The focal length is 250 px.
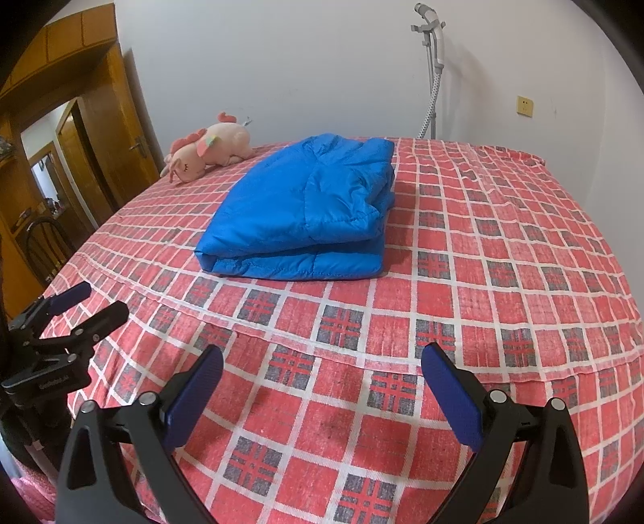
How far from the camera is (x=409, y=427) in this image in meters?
0.16

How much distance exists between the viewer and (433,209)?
14.31 inches

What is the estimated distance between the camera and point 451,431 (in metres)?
0.15

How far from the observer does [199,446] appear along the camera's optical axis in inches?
6.38

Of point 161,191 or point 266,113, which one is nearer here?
point 161,191

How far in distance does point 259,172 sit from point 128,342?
0.31 m

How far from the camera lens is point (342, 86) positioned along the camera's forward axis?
904 millimetres

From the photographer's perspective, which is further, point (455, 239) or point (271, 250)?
point (455, 239)

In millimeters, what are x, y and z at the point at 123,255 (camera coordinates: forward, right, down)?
(421, -443, -43)

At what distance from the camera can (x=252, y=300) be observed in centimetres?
28.0

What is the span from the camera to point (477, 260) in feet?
0.89

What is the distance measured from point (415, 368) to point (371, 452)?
8.2 centimetres

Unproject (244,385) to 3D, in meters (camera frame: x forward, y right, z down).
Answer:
(0.206, -0.072, 0.103)

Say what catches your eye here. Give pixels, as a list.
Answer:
- wooden door (121,133)

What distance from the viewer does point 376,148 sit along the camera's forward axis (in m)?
0.30

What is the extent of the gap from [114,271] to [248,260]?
36.4cm

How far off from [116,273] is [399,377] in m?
0.53

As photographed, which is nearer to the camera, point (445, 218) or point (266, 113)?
point (445, 218)
